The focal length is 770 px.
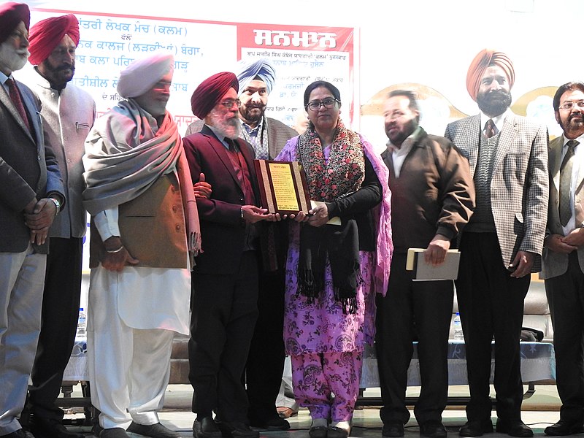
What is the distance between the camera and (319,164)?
4086 millimetres

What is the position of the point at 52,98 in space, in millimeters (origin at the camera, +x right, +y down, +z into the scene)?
(-1203, -603, 3861)

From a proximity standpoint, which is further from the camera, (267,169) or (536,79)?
(536,79)

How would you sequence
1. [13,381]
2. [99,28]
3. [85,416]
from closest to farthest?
[13,381], [85,416], [99,28]

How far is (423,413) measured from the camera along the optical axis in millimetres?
4098

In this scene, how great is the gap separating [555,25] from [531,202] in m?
3.73

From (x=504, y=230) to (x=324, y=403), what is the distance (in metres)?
1.34

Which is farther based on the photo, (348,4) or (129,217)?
(348,4)

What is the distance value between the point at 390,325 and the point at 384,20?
12.4ft

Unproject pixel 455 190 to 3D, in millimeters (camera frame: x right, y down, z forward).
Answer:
(891, -153, 4184)

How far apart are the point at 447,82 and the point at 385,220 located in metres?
3.43

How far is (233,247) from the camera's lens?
12.6 ft

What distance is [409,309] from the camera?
416 centimetres

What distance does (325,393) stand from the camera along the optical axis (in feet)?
13.2

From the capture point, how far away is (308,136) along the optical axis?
4188 mm

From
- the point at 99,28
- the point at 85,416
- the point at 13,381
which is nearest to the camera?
the point at 13,381

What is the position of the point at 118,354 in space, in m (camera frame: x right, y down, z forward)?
(-0.83, 0.64, 3.66)

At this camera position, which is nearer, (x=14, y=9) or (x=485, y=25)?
(x=14, y=9)

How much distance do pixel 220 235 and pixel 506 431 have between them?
1.90 m

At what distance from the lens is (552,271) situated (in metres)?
4.37

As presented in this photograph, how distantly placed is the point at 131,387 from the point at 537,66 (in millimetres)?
5235

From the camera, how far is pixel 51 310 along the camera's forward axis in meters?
3.72

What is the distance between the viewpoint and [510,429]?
416 centimetres
